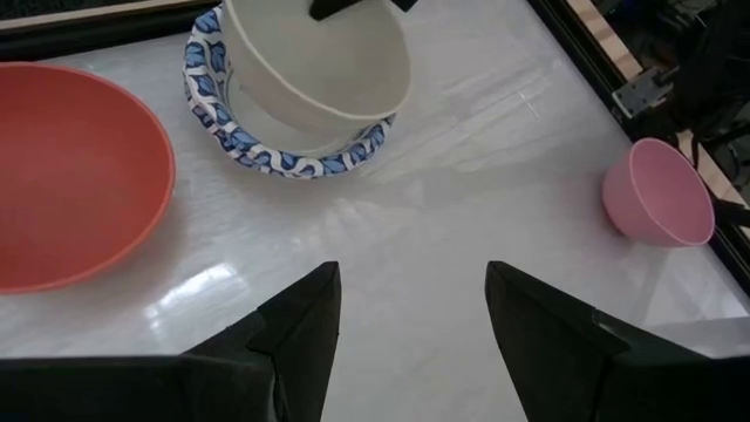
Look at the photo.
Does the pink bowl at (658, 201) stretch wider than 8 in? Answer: No
